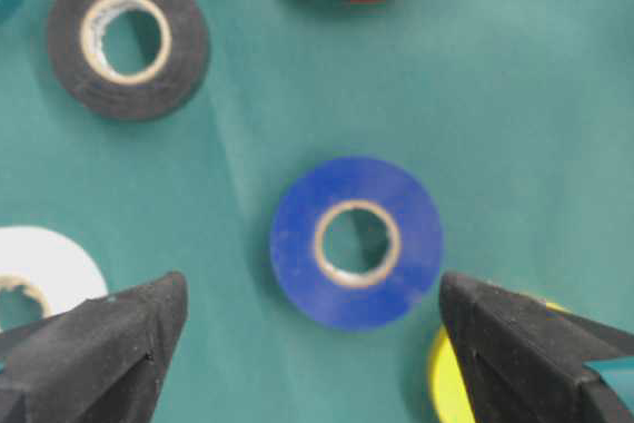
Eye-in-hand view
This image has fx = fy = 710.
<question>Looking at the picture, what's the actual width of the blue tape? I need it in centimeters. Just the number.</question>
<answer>7.5</answer>
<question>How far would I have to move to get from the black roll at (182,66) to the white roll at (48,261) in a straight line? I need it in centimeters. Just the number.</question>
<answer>10.2</answer>
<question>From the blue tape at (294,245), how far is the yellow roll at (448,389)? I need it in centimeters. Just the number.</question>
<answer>9.3</answer>
